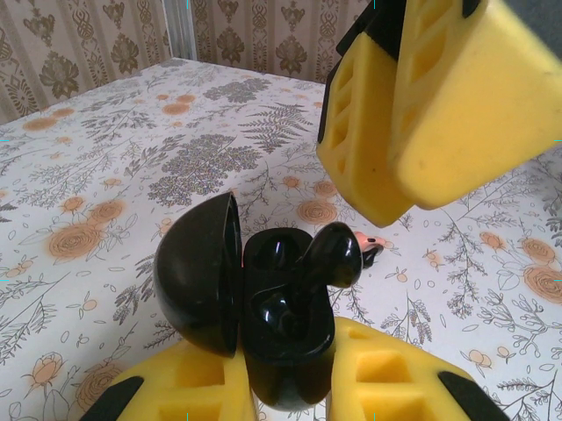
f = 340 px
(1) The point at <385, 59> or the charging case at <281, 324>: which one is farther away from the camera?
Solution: point at <385, 59>
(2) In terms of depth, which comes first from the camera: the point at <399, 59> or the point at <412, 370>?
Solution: point at <412, 370>
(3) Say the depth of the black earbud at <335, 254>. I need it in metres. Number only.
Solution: 0.074
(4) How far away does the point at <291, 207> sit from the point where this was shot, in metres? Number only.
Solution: 0.341
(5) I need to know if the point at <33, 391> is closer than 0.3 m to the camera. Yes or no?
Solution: Yes.
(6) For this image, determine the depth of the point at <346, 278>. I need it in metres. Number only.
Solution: 0.074
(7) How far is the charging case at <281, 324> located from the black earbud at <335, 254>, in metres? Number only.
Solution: 0.019
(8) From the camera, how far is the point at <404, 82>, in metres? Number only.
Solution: 0.079
